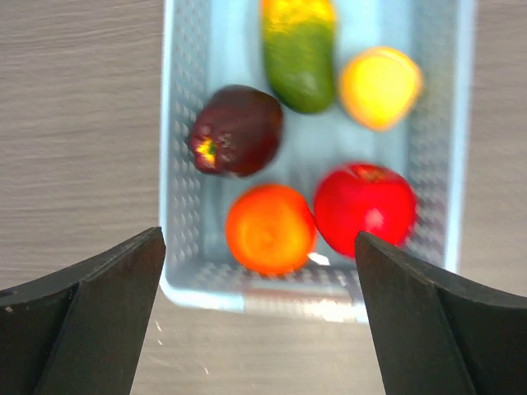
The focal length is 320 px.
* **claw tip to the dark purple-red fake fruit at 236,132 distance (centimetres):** 11
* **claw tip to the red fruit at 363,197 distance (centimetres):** 11
